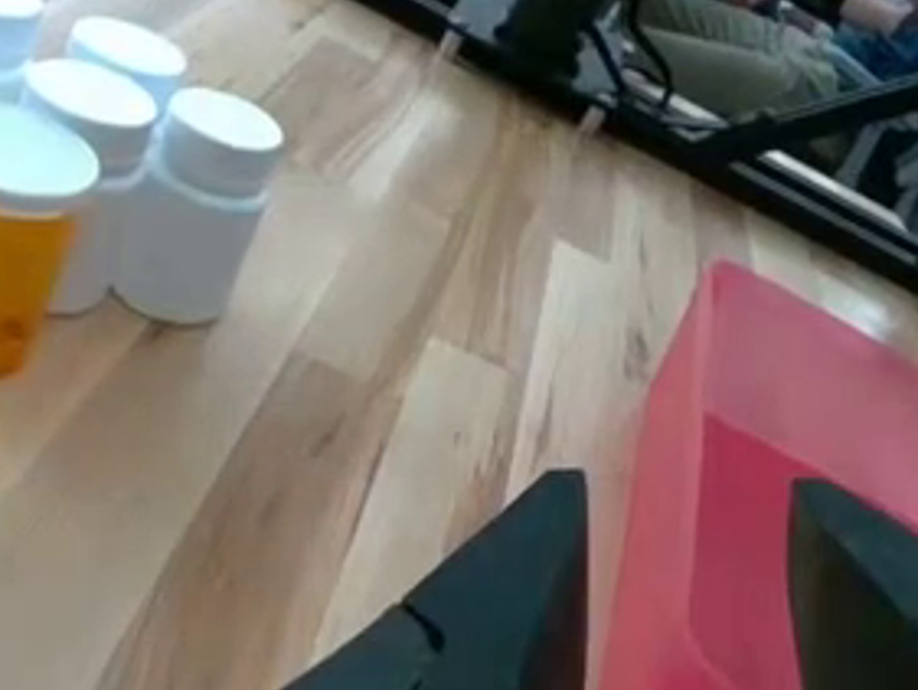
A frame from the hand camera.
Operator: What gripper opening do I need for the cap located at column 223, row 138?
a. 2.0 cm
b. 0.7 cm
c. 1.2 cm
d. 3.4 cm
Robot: d. 3.4 cm
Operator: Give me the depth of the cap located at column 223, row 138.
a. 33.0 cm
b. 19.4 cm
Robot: a. 33.0 cm
